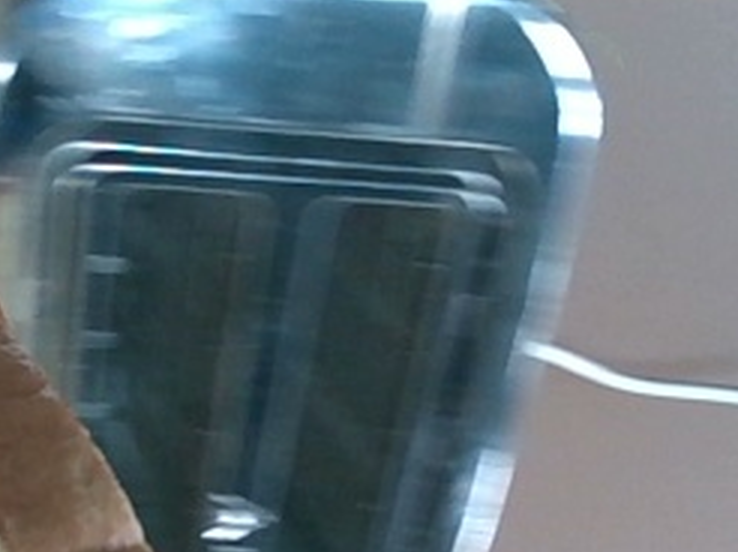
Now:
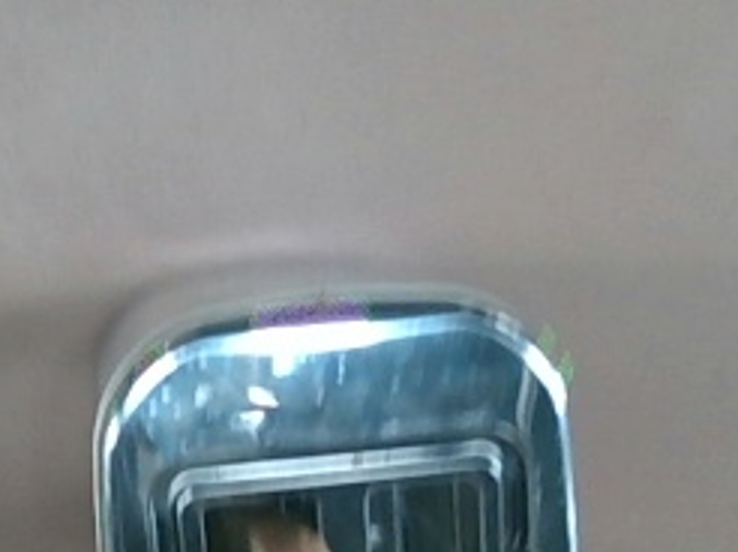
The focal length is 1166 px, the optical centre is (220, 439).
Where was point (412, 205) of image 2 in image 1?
out of view
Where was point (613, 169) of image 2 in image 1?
out of view
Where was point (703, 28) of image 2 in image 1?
out of view
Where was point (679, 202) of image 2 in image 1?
out of view
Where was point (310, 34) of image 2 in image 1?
out of view
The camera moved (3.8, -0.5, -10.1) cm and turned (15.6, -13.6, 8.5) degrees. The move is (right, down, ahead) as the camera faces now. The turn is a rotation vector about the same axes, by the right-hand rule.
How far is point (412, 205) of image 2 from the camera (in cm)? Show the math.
Match in image 1: out of view, so can't triangulate
Depth ~ 53.6 cm
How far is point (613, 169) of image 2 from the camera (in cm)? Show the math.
Match in image 1: out of view, so can't triangulate
Depth ~ 54.1 cm
